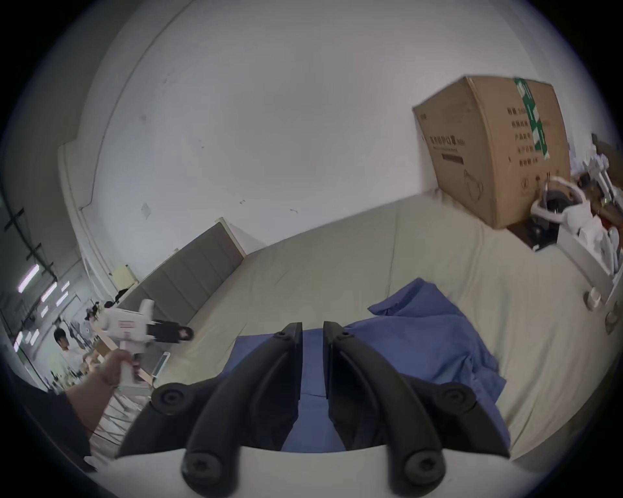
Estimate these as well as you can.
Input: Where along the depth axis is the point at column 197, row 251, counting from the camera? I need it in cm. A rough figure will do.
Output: 108 centimetres
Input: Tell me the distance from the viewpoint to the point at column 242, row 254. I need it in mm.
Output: 1469 millimetres
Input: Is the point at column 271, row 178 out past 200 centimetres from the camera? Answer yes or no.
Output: no
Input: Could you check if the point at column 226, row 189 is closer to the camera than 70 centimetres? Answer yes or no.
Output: no
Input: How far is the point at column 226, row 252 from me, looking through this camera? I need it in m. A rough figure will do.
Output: 1.31 metres
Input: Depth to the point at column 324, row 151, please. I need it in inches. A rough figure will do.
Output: 39 inches
